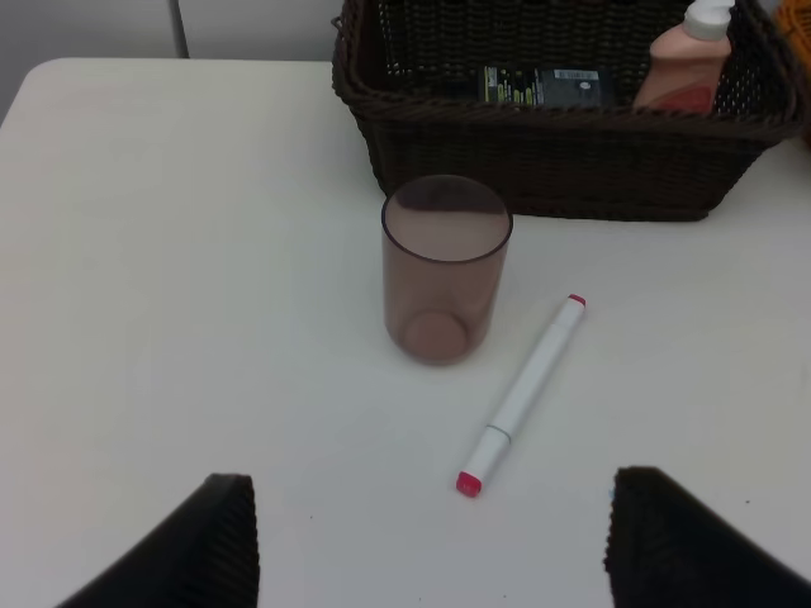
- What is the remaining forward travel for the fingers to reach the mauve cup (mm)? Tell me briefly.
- Roughly 259 mm ahead of the tips.
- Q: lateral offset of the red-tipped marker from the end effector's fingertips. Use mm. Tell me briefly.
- 63 mm to the right, roughly.
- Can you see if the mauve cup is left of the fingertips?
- No.
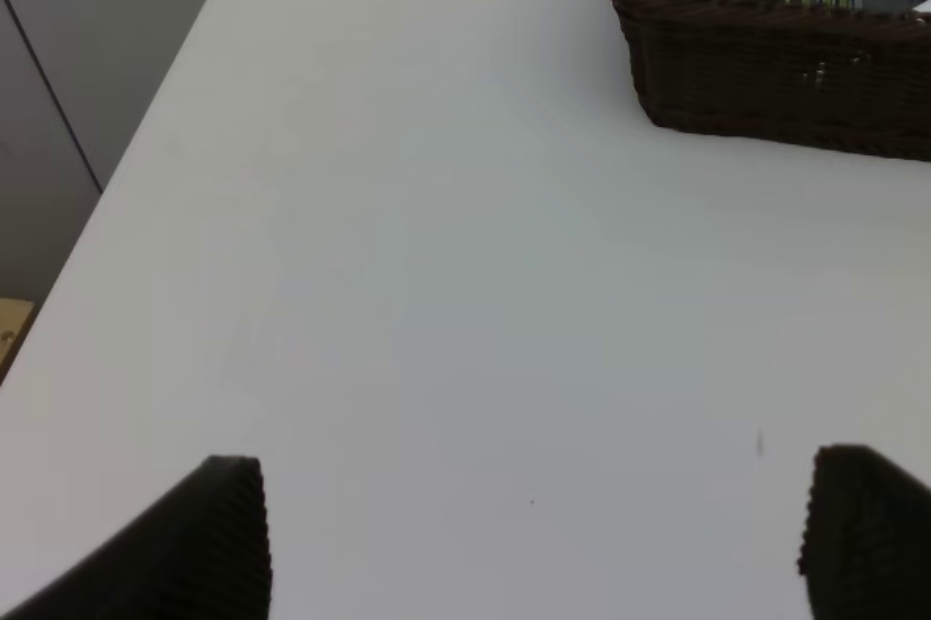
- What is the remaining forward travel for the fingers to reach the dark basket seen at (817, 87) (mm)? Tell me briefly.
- Roughly 378 mm ahead of the tips.
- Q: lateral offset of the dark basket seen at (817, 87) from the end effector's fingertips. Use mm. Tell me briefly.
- 155 mm to the right, roughly.
